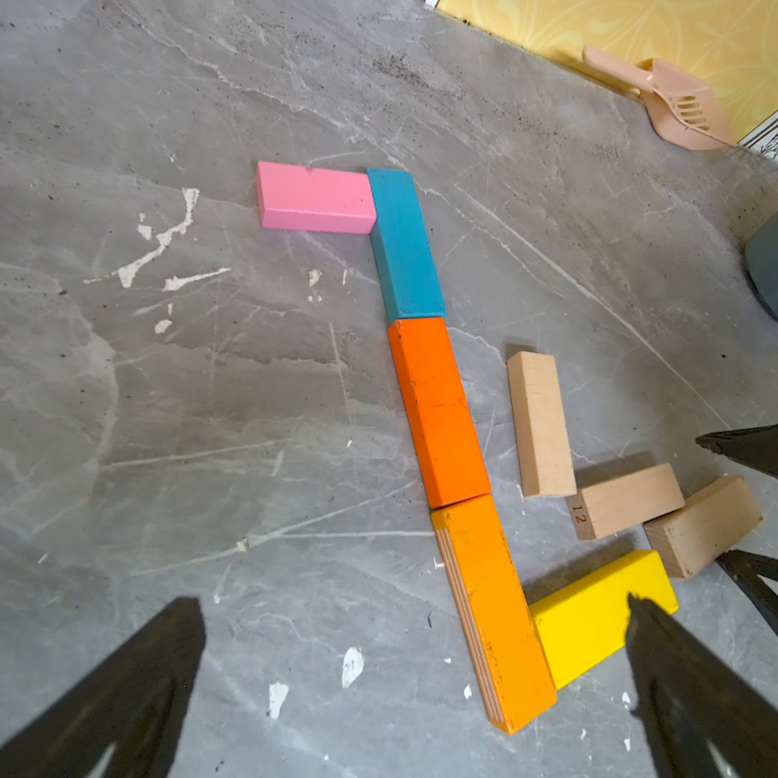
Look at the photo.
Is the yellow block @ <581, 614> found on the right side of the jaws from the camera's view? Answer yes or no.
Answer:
Yes.
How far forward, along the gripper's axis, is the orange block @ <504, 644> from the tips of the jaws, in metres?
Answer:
Approx. 0.057 metres.
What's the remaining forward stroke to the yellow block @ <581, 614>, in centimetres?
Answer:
Approx. 7.5 centimetres.
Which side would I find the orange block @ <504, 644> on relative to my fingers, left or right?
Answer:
Right.
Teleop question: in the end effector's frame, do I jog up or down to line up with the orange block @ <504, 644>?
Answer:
Down.
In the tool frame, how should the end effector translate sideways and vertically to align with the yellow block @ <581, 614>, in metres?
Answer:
0.083 metres right, 0.100 metres down.
